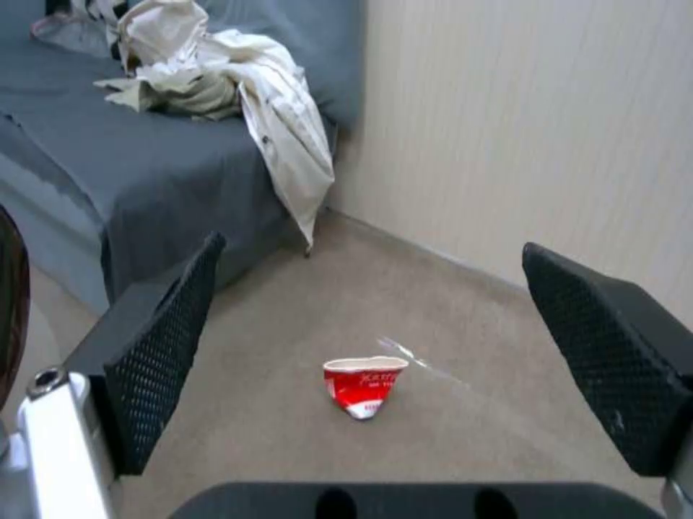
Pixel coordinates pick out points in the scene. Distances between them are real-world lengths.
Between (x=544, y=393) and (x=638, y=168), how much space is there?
1.588 ft

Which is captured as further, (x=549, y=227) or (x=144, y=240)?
(x=549, y=227)

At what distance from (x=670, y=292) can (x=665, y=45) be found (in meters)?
0.447

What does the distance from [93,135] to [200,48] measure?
366 mm

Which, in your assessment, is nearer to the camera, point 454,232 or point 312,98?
point 312,98

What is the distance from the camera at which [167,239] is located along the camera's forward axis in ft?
2.143

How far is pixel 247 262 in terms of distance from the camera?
0.919m

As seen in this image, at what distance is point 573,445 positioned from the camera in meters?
0.665

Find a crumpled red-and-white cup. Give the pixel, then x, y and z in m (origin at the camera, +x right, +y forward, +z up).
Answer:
(364, 383), at (0.029, 0.645, -0.167)

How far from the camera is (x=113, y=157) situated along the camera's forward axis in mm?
635

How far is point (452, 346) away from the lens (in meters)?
0.833

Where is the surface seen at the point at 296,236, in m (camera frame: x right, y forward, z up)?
(-0.160, 1.098, 0.057)

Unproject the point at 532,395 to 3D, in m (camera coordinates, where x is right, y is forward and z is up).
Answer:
(0.392, 0.750, -0.214)

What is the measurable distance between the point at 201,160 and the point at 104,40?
99.1cm

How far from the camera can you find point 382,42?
1.052m

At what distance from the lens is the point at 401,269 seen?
106.2cm

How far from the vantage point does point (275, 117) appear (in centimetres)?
85.6

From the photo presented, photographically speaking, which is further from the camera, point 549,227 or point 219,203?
point 549,227
